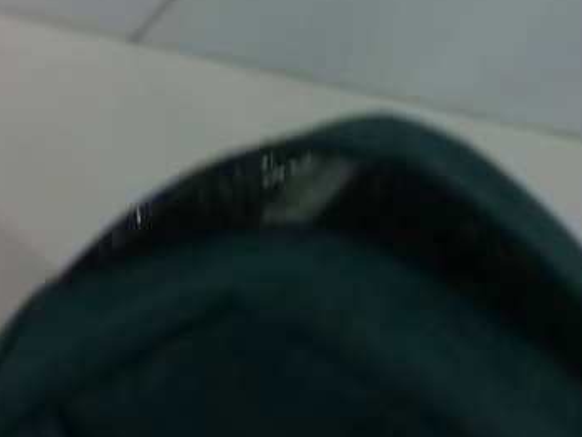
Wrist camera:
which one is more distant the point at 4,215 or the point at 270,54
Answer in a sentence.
For the point at 4,215 versus the point at 270,54, the deeper object is the point at 270,54.
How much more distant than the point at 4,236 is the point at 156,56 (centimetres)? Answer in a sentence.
The distance from the camera to the point at 156,56 minus the distance to the point at 4,236 comes out to 11.4 centimeters.
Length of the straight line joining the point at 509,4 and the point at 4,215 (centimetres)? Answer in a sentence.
The actual distance between the point at 509,4 and the point at 4,215 is close to 30.5 centimeters.
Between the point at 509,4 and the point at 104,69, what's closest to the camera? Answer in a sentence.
Of the point at 509,4 and the point at 104,69, the one in front from the camera's view is the point at 104,69.
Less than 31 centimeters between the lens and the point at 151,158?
No.
